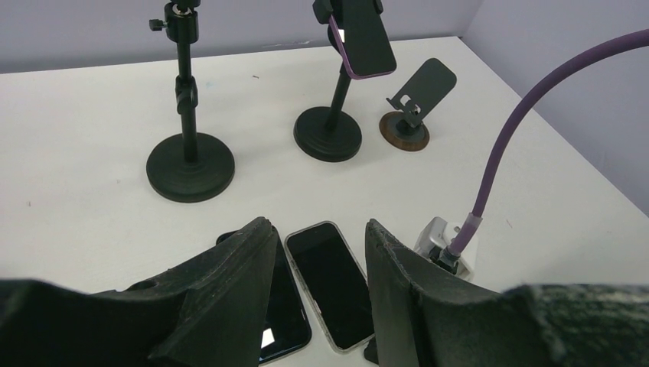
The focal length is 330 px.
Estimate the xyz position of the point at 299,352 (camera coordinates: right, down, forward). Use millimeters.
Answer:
(-31, 176, 352)

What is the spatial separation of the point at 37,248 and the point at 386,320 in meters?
0.424

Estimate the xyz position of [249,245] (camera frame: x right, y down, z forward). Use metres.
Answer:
(-0.026, 0.019, 0.108)

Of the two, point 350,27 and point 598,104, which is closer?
point 350,27

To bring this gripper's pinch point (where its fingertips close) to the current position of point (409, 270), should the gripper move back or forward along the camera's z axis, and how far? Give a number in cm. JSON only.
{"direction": "back", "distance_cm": 6.4}

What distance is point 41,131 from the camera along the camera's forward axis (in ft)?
1.426

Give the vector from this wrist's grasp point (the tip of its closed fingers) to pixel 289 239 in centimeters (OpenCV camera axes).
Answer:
(-4.4, 4.9, 26.5)

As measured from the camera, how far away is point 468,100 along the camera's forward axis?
69.8 centimetres

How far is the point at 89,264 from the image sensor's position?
0.355m

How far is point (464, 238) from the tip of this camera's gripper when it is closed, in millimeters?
143

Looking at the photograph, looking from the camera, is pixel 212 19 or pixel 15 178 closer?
pixel 15 178

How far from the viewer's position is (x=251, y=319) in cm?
10.6

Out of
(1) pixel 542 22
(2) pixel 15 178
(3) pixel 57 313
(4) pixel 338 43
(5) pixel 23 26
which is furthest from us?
(1) pixel 542 22

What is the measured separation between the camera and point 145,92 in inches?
20.22

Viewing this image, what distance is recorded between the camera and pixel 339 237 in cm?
43.2

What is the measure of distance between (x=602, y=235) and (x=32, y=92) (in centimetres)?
91.7

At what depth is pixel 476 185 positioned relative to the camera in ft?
1.820

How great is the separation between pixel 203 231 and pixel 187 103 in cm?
15.5

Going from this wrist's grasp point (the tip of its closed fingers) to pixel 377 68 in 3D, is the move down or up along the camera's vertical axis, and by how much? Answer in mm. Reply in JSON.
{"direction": "up", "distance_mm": 152}

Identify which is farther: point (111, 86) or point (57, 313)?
point (111, 86)

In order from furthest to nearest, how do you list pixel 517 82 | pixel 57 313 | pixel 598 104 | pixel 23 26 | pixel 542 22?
1. pixel 517 82
2. pixel 542 22
3. pixel 598 104
4. pixel 23 26
5. pixel 57 313

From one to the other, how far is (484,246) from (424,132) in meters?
0.220

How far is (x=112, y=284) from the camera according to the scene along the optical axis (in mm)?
349

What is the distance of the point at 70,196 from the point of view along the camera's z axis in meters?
0.392

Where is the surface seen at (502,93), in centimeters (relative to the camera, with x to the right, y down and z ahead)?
(39.1, -21.1, 74.4)

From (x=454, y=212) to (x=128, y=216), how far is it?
450 millimetres

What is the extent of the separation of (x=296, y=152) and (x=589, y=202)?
1.764 feet
